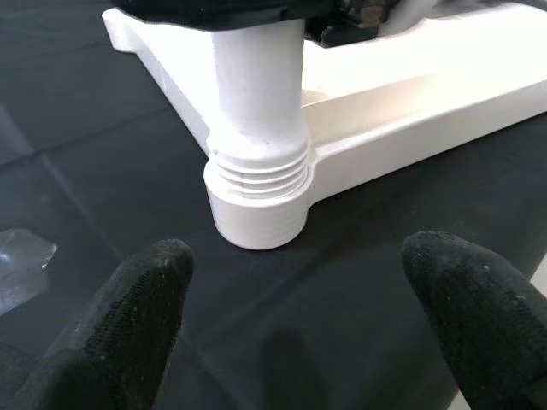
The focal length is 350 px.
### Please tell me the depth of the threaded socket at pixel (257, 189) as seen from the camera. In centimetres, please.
17.5

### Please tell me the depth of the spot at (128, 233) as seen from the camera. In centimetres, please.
21.6

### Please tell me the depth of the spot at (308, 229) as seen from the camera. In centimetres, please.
22.2

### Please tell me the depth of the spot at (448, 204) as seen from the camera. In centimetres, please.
24.4

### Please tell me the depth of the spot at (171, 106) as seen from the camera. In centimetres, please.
32.4

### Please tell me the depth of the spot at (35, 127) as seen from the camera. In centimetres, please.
29.6

